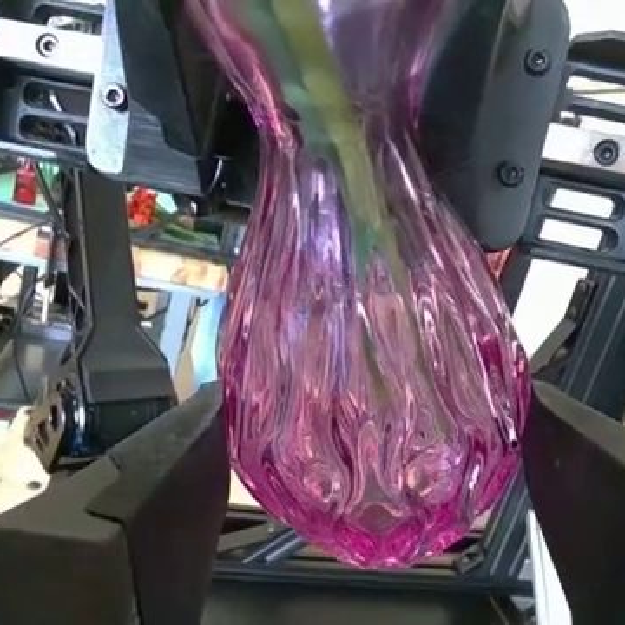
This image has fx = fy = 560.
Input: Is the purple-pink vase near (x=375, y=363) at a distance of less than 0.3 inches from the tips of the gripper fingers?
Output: No
